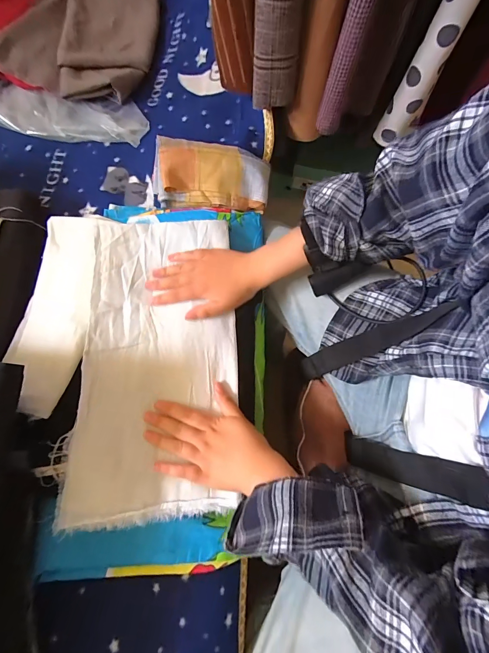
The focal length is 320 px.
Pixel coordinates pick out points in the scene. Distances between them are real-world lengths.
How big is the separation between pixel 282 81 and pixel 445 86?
27.8 cm

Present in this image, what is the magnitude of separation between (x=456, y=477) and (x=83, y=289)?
1.521 feet

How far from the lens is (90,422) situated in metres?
0.39

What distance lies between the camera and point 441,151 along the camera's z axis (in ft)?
0.83

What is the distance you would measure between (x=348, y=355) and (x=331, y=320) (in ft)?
0.17

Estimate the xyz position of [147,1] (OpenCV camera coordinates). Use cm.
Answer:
(-19.3, -64.7, 58.7)

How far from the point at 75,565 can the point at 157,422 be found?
16.3 centimetres

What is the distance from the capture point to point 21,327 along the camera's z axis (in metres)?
0.44

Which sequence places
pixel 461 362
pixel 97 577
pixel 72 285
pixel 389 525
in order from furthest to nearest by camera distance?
pixel 72 285 > pixel 97 577 > pixel 389 525 > pixel 461 362

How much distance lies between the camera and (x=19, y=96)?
535 millimetres

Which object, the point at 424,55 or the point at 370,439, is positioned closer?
the point at 370,439

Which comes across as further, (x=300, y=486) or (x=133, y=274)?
(x=133, y=274)

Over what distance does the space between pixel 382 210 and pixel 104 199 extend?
436mm

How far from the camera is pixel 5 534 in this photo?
340 mm

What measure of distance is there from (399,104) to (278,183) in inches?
21.92

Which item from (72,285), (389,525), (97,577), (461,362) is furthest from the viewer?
(72,285)

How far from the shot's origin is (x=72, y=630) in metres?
0.38

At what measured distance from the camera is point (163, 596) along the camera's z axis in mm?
393

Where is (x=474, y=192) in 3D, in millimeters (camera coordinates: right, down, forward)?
(161, -94, 219)

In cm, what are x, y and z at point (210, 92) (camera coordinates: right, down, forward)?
(-6.3, -43.5, 56.0)

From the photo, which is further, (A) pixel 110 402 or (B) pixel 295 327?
(B) pixel 295 327

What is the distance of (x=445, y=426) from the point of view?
299 millimetres

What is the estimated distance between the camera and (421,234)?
29.9 centimetres
